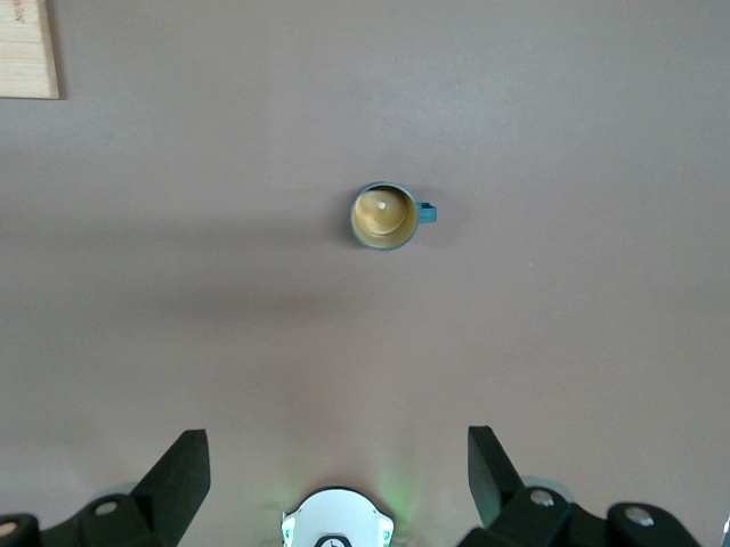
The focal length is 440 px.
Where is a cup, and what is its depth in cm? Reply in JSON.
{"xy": [386, 215], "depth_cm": 60.9}
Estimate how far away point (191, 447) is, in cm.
13.7
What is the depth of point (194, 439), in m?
0.149
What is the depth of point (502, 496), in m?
0.113
